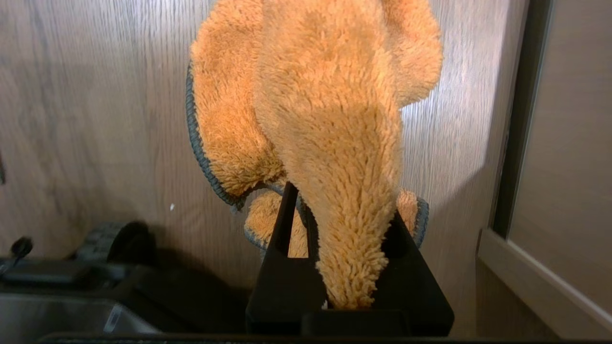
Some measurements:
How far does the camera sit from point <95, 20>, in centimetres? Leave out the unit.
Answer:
49.3
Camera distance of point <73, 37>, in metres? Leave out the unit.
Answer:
0.500
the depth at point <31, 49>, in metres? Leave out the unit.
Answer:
0.506
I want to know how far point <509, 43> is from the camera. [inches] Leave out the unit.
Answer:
19.6
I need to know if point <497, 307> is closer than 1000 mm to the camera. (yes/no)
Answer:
Yes.
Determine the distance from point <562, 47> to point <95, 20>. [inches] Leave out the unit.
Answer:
28.0
